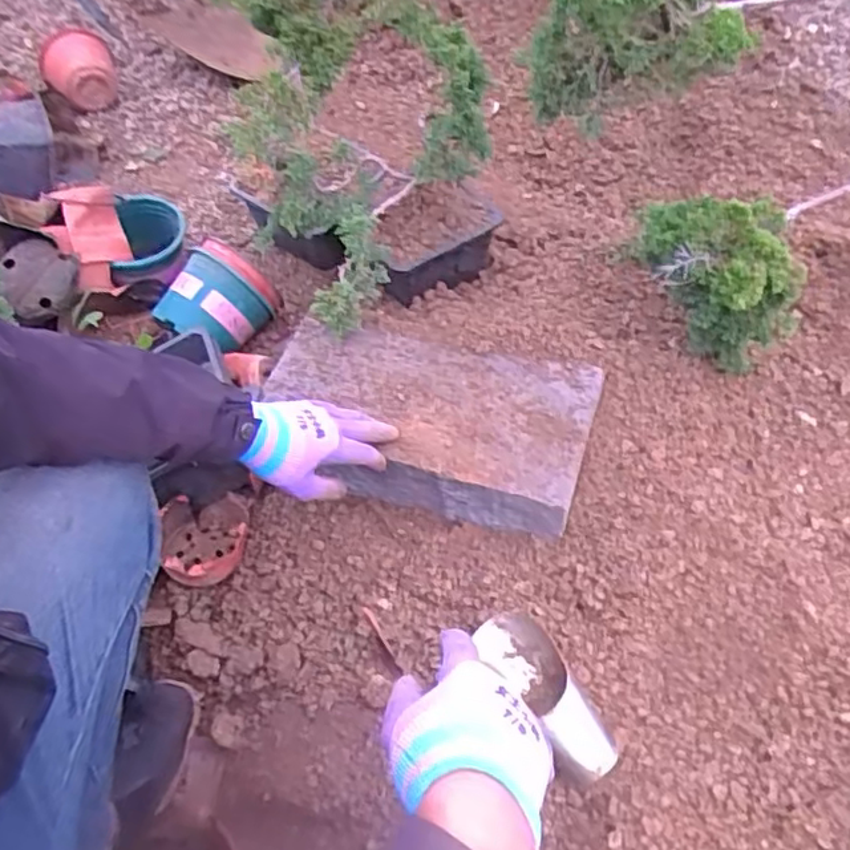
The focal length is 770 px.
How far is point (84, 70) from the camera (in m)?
1.32
